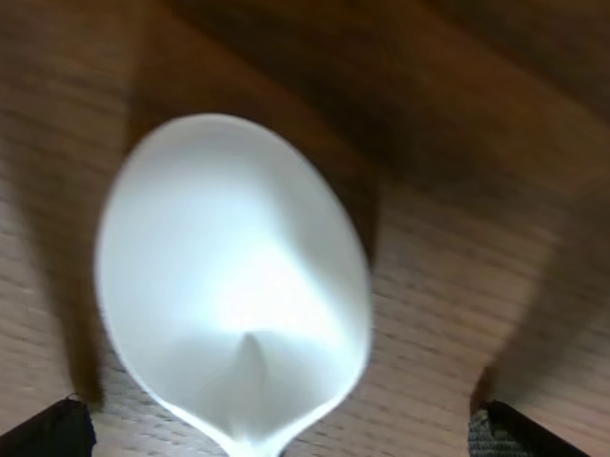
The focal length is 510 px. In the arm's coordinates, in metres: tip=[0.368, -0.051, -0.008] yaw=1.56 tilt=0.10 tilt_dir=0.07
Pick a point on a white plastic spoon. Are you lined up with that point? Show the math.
White plastic spoon: pixel (231, 266)
Going straight down, the gripper lands at: (268, 428)
Error right in the picture ≈ -0.005 m
Error up in the picture ≈ 0.039 m
Picture right, in the arm's axes = (cos(yaw), sin(yaw)) = (cos(1.56), sin(1.56)) = (0.011, 1.000)
Picture up, in the arm's axes = (-sin(yaw), cos(yaw)) = (-1.000, 0.011)
Move = error right × picture right + error up × picture up = -0.005 × (0.011, 1.000) + 0.039 × (-1.000, 0.011) = (-0.039, -0.005) m
New position = tip + move = (0.368, -0.051) + (-0.039, -0.005) = (0.329, -0.056) m
Length of the move = √((-0.039)² + (-0.005)²) = 0.039 m
Lined up (within 0.02 m)? 0.039 ≥ 0.02, so no
